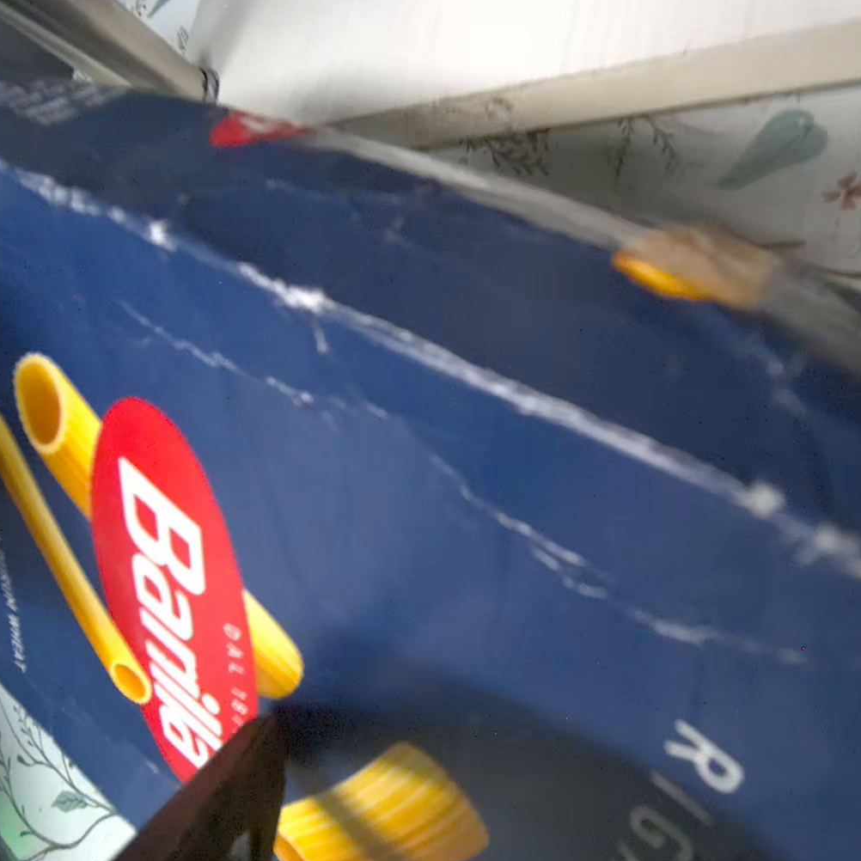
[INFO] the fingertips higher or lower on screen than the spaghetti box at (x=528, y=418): lower
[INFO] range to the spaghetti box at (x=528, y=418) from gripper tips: 6.7 centimeters
